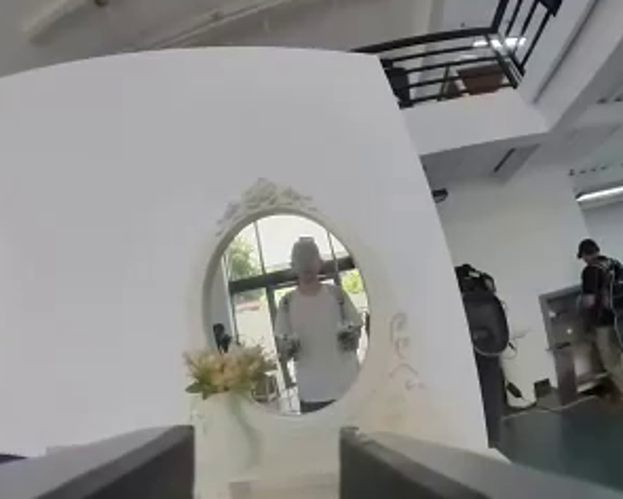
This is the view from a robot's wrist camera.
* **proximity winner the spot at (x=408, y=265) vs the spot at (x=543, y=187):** The spot at (x=408, y=265).
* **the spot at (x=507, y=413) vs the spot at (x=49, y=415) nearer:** The spot at (x=49, y=415).
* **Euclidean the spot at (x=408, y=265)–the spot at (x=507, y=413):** 317.1 cm.
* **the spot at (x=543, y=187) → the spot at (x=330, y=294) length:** 442.2 cm.
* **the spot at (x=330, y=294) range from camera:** 88.6 cm.
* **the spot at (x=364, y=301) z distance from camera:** 86.0 cm.
